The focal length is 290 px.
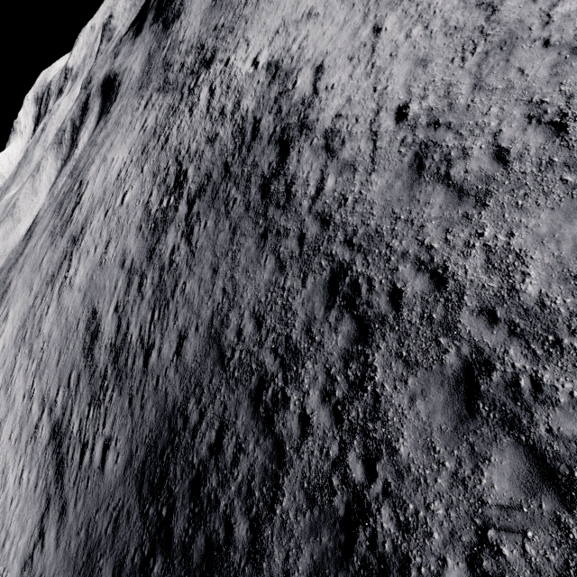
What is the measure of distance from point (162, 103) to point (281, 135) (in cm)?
2417

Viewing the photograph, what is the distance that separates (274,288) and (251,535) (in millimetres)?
7164

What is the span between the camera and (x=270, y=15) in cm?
2048

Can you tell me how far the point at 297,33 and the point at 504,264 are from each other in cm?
1799

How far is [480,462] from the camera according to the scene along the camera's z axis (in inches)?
206

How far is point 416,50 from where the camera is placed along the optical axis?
10039mm

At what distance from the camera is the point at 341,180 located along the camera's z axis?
9.85 metres

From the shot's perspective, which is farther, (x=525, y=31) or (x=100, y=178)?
(x=100, y=178)

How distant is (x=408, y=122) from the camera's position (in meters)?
8.95

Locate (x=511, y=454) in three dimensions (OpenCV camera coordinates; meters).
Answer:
(3.87, 2.89, 5.01)

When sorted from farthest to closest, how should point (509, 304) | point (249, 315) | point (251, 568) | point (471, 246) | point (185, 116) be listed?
point (185, 116) > point (249, 315) > point (251, 568) > point (471, 246) > point (509, 304)

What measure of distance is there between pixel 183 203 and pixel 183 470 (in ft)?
45.4

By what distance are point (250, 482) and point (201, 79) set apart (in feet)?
95.4

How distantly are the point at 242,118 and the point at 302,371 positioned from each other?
586 inches

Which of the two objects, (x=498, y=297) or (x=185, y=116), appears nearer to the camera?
(x=498, y=297)

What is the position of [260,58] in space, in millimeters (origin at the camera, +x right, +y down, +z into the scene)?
(-1823, -14784, 18516)

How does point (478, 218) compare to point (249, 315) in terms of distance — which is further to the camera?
point (249, 315)

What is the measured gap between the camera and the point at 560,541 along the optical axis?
4.37 meters

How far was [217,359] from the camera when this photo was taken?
36.1 feet

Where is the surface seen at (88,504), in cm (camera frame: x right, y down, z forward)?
(-1030, 1114, 1488)

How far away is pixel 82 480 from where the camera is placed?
16.0 m

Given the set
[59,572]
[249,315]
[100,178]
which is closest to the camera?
[249,315]

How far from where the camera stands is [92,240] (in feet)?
86.4
